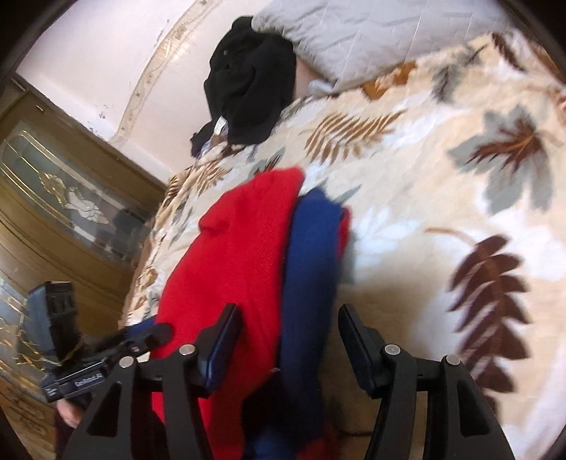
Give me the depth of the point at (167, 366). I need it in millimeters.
About 62 mm.

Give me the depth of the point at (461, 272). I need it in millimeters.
About 106 mm.

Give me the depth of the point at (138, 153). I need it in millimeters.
About 1045 mm.

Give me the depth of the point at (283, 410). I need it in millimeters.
About 86 mm.

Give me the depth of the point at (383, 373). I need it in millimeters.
About 65 mm.

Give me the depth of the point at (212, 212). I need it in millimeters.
About 251 mm.

